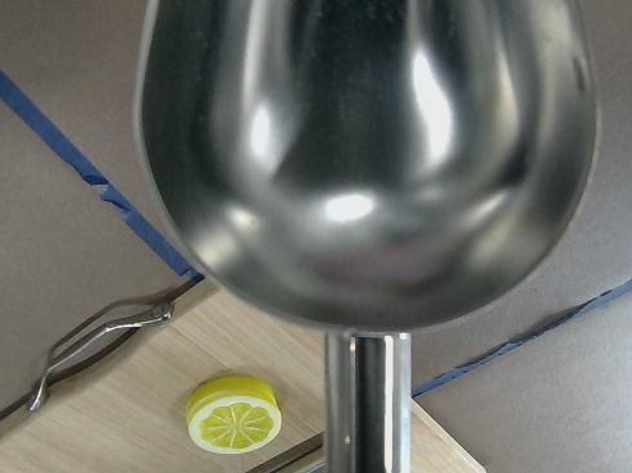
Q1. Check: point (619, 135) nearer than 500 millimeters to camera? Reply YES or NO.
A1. YES

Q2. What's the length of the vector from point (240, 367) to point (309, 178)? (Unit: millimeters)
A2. Around 285 millimeters, point to point.

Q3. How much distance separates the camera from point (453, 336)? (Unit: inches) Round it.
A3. Somewhere near 17 inches.

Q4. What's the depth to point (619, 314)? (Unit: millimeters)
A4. Close to 438 millimeters.

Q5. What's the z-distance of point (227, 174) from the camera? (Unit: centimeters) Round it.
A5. Maybe 11 centimeters.

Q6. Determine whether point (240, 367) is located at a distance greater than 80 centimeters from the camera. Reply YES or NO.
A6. NO

